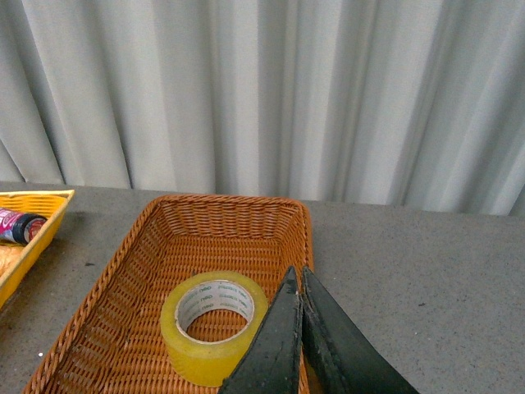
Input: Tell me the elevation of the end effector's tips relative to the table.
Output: 10.4 in
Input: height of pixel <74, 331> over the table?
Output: 2.6 in
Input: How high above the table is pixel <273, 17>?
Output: 12.3 in
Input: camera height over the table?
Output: 13.2 in
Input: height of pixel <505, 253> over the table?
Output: 0.0 in
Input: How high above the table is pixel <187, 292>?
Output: 2.6 in
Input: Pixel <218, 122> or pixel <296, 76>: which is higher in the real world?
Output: pixel <296, 76>
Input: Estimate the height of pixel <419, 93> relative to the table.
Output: 8.3 in
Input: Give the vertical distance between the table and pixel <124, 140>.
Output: 4.0 in
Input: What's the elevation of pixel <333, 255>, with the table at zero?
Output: 0.0 in
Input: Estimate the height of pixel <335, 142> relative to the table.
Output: 4.5 in
